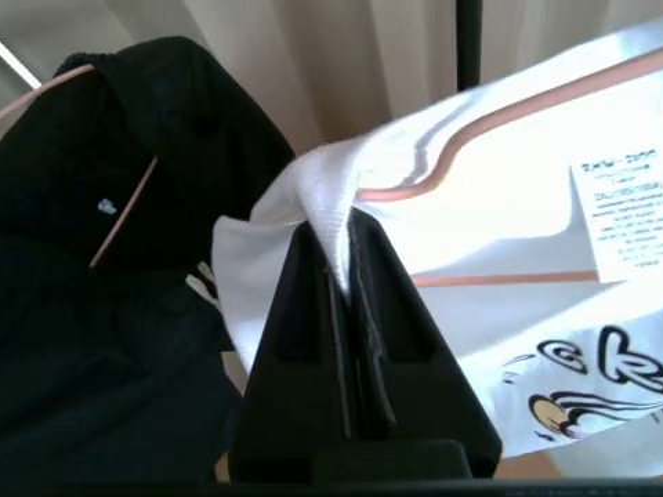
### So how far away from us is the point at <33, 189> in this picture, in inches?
Its depth is about 13.1 inches.

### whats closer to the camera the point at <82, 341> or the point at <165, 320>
The point at <82, 341> is the nearer one.

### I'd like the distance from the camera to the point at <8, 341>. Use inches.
That's 12.1 inches.

